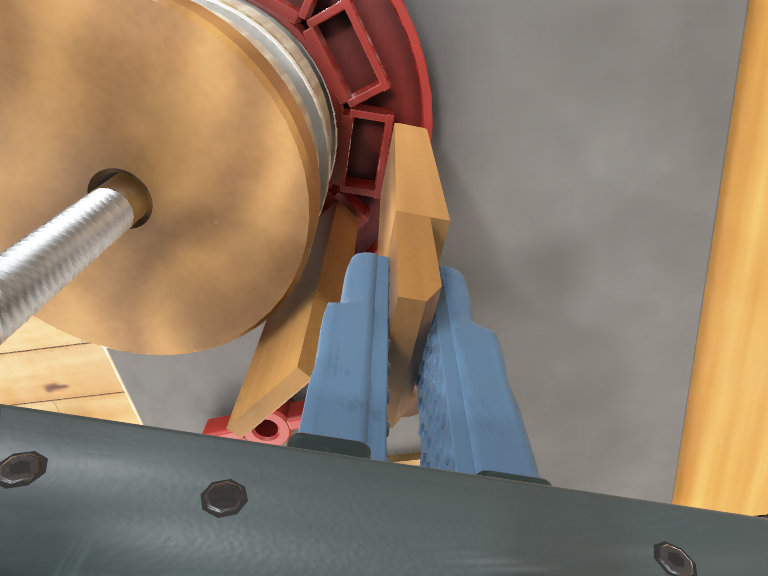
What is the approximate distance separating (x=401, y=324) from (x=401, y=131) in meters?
0.153

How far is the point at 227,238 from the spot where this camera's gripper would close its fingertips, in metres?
0.075

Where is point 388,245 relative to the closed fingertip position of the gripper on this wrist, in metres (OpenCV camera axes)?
(-0.004, -0.014, 0.010)

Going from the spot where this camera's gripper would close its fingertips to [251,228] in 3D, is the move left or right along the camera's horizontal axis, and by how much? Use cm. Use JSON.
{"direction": "left", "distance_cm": 5.2}

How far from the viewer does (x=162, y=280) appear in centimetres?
20.1

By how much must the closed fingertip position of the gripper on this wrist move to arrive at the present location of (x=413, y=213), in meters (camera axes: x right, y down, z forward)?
(0.004, -0.022, 0.004)

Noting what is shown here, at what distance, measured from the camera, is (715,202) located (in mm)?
333

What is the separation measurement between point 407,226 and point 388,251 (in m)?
0.014

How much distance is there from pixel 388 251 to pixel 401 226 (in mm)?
14

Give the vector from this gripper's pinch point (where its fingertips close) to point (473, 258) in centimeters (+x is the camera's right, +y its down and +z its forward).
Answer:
(5.3, -2.0, 20.0)

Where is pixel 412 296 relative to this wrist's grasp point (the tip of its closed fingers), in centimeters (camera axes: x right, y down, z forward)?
(0.1, 0.1, -3.9)

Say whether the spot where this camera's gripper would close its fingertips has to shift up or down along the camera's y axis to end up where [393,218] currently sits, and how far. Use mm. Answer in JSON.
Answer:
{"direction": "up", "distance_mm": 22}

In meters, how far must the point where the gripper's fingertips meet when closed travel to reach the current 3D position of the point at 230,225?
0.074

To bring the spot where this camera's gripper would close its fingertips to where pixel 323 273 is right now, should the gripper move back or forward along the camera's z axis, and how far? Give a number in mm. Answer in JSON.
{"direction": "forward", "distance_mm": 73}

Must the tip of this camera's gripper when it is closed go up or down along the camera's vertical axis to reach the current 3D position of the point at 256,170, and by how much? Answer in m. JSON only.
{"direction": "up", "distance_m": 0.040}

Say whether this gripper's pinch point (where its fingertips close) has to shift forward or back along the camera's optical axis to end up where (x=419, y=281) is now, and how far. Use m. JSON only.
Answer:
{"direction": "back", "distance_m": 0.032}

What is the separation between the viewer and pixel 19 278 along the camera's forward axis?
0.128 metres

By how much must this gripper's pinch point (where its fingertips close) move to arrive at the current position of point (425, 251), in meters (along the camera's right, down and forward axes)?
(0.005, -0.010, -0.018)

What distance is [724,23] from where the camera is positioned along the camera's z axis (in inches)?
11.23

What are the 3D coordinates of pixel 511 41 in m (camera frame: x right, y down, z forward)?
(0.068, -0.132, 0.290)
